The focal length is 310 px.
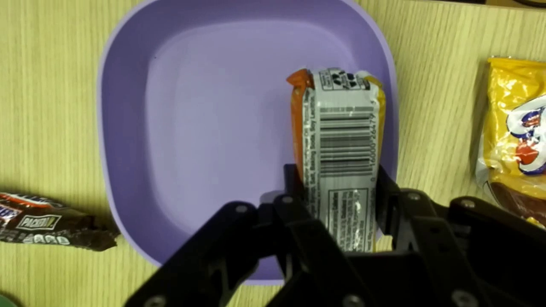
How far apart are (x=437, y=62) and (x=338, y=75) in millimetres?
94

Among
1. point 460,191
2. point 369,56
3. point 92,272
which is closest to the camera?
point 369,56

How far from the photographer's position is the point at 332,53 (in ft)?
0.669

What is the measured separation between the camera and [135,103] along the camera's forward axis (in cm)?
21.7

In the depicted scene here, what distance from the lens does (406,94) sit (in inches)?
8.06

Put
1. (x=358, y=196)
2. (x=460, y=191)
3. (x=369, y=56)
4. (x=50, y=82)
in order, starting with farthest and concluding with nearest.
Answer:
(x=50, y=82) → (x=460, y=191) → (x=369, y=56) → (x=358, y=196)

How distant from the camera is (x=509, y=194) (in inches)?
6.77

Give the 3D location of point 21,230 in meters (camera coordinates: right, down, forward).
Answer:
(-0.180, 0.057, 0.220)

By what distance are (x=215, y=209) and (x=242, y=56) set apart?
0.111m

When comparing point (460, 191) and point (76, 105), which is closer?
point (460, 191)

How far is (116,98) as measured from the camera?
0.205 meters

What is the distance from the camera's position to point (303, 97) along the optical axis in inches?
5.57

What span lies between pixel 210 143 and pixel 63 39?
0.130 m

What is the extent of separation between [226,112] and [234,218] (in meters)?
0.118

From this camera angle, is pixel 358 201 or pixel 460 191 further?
pixel 460 191

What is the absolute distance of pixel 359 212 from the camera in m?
0.148

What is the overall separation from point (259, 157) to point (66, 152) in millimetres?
149

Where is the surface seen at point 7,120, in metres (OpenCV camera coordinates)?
(-0.205, -0.023, 0.239)

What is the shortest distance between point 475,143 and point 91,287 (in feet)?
1.007

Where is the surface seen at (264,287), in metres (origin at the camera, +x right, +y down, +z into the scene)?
(-0.009, 0.105, 0.236)

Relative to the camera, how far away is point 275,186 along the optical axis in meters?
0.222

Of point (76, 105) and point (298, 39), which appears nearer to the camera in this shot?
point (298, 39)

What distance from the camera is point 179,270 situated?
88mm
